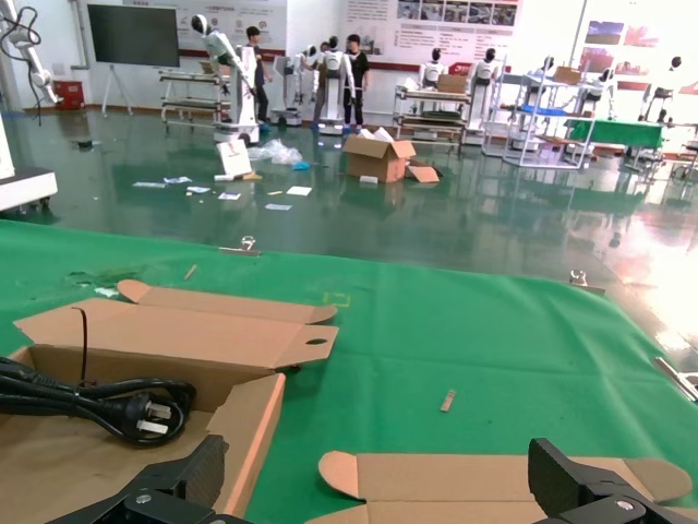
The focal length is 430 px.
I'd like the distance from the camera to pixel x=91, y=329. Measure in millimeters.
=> around 449 millimeters
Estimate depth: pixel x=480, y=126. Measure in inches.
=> around 206.4 inches
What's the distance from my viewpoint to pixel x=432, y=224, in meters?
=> around 3.256 meters
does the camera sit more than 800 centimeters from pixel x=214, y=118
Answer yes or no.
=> no
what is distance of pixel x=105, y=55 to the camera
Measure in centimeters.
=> around 510.1 centimeters
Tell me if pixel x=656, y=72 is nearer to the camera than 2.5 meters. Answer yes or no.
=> no
